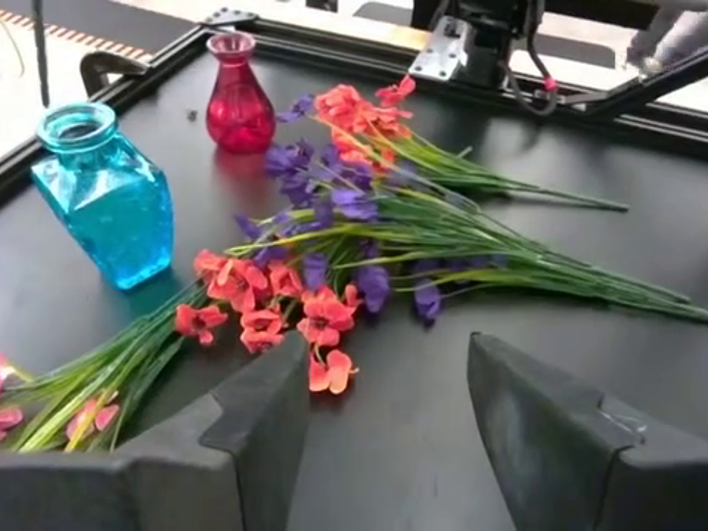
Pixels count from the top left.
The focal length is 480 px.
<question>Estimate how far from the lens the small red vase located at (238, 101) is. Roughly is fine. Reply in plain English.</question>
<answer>Looking through the camera, the small red vase located at (238, 101) is about 45 centimetres away.</answer>
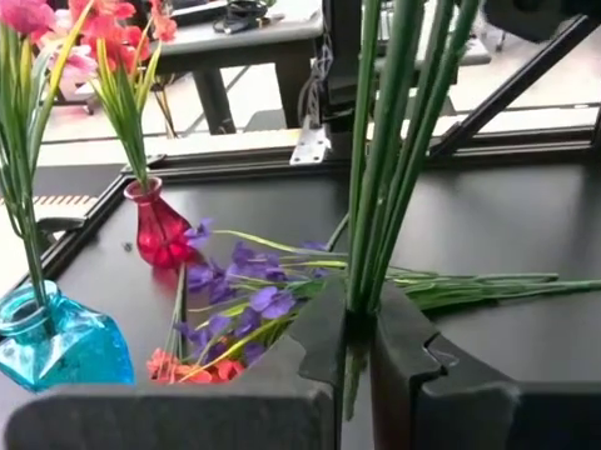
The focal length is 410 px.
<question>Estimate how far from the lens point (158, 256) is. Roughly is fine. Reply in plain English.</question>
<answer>Looking through the camera, point (158, 256) is about 49 centimetres away.</answer>
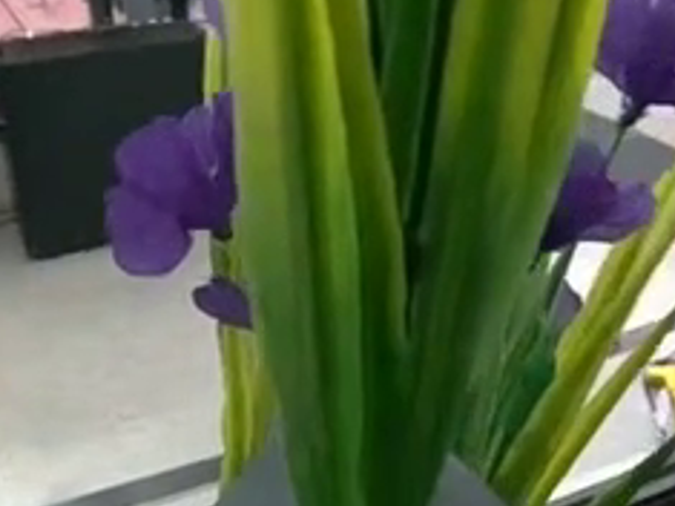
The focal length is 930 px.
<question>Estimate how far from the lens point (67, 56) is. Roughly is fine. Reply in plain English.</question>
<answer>Looking through the camera, point (67, 56) is about 243 centimetres away.</answer>
